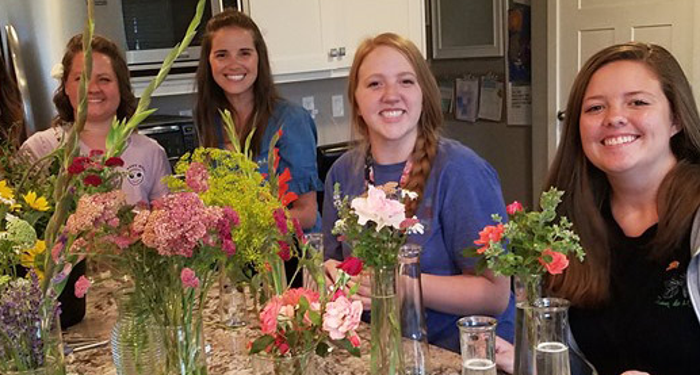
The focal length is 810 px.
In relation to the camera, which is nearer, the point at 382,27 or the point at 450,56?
the point at 382,27

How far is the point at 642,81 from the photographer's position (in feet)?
5.33

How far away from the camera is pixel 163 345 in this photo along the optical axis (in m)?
1.18

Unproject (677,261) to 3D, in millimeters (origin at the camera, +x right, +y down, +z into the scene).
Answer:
(606, 138, 1533)

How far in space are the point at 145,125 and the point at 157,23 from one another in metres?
0.44

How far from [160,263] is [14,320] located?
0.68 feet

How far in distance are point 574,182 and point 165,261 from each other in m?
0.97

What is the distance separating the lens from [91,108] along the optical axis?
7.79 feet

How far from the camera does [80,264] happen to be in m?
1.66

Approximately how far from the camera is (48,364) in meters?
1.12

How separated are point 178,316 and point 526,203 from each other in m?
4.18

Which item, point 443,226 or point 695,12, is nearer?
point 443,226

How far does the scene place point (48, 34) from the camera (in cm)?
298

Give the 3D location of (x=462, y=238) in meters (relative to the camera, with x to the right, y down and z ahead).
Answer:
(0.24, 0.11, 1.74)

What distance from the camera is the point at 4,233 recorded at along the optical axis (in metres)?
1.23

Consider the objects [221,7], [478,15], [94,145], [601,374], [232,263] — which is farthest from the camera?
[478,15]

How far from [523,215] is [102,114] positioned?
5.36ft

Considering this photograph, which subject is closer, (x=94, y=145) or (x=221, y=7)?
(x=94, y=145)

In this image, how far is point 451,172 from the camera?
178 cm

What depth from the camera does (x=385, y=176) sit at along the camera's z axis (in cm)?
190

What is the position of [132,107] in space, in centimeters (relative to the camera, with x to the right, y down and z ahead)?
(-68, -25, 250)

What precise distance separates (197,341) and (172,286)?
0.34 ft

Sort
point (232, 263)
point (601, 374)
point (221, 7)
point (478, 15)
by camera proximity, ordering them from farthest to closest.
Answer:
point (478, 15), point (221, 7), point (601, 374), point (232, 263)
